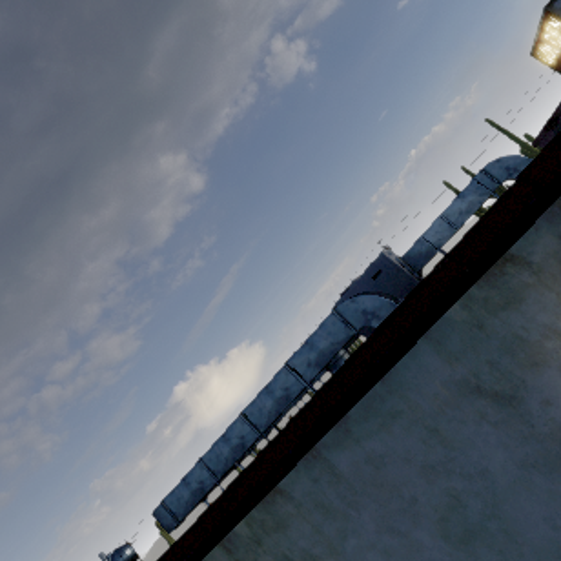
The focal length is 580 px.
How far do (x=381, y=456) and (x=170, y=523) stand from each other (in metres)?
5.42

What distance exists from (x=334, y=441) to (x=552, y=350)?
1.64 meters

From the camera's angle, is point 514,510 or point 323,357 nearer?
point 514,510

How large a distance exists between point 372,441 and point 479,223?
177cm

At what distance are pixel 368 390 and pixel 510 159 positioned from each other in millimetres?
7367

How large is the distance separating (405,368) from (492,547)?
51.7 inches

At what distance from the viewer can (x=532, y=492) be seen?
4338 mm

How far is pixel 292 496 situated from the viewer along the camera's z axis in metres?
4.86

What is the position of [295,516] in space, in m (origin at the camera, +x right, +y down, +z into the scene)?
(0.08, 1.87, 4.87)

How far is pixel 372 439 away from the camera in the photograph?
4.62 meters

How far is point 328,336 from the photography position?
25.7ft

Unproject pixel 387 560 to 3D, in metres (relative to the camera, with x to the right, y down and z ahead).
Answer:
(0.74, 2.07, 4.68)

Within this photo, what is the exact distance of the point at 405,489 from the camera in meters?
4.59

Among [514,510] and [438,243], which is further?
[438,243]

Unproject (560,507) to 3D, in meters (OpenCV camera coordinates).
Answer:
(1.77, 1.47, 4.30)

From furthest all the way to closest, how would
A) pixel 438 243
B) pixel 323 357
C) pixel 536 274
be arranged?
1. pixel 438 243
2. pixel 323 357
3. pixel 536 274

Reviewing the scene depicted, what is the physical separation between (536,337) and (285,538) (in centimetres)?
247

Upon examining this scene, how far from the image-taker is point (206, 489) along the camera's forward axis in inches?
338

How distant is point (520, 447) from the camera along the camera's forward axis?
433 cm

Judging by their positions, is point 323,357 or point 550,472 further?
point 323,357

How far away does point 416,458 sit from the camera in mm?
4538

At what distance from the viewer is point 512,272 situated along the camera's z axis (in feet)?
13.9

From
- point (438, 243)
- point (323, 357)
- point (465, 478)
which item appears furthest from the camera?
point (438, 243)
